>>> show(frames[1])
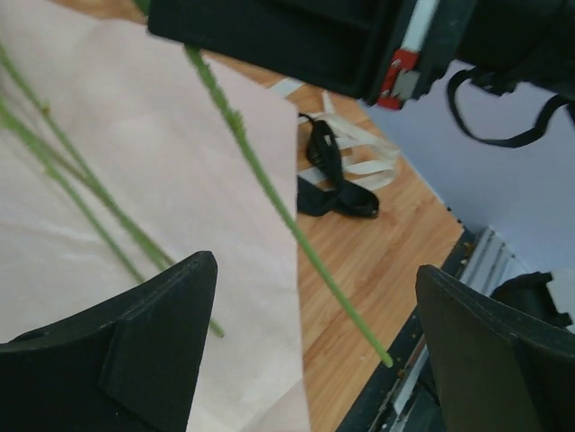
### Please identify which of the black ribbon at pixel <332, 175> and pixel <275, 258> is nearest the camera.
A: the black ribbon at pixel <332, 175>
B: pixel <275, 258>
B: pixel <275, 258>

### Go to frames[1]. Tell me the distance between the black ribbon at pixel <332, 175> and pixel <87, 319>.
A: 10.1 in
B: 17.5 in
B: 17.5 in

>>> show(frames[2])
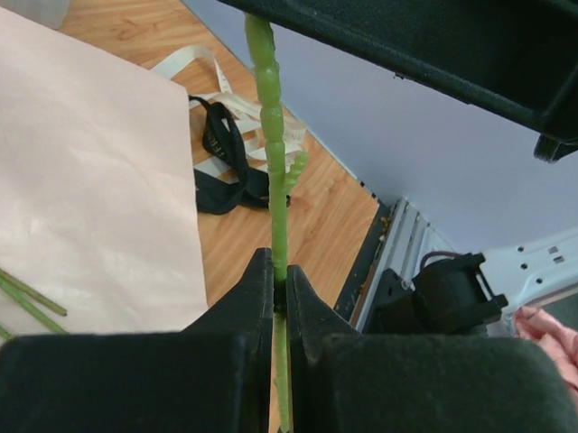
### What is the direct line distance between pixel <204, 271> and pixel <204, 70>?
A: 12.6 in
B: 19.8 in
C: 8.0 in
A: 12.6 in

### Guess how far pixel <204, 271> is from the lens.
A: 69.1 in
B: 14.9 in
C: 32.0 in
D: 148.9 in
B: 14.9 in

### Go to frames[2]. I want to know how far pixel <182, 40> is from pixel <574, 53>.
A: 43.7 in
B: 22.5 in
B: 22.5 in

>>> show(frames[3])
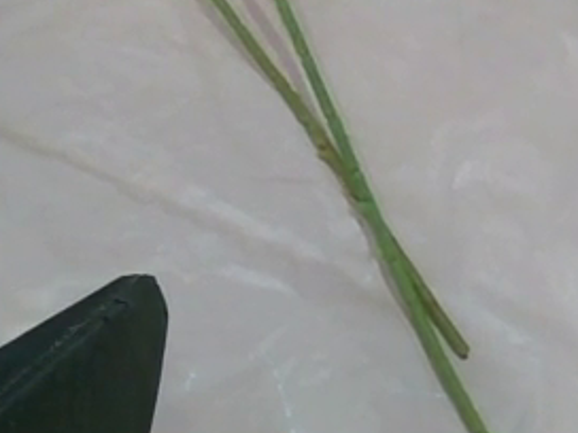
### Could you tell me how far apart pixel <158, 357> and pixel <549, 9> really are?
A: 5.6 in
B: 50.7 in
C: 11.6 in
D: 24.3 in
C: 11.6 in

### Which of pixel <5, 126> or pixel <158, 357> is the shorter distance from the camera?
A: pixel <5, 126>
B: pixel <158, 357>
B: pixel <158, 357>

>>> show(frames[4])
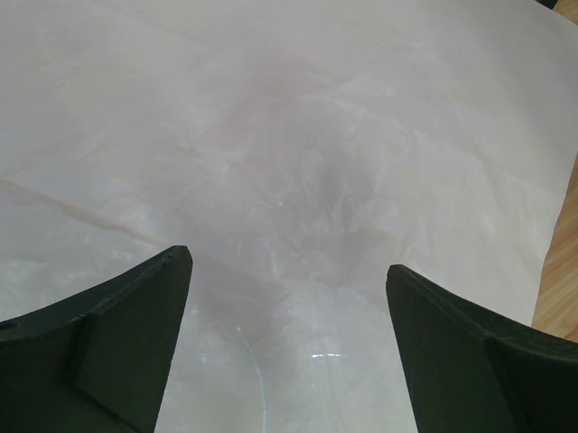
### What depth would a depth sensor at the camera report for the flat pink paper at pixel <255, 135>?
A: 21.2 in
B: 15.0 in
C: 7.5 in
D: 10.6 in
D: 10.6 in

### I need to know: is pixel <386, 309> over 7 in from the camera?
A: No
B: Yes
B: Yes

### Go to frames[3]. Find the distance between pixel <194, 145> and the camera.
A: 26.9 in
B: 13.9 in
B: 13.9 in

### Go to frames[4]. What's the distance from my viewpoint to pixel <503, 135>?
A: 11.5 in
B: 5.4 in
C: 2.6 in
A: 11.5 in

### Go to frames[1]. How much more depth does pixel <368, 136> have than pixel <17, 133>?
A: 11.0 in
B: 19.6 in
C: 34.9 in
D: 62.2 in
A: 11.0 in

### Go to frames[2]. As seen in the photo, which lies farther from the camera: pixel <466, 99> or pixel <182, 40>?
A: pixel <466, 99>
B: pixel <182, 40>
B: pixel <182, 40>

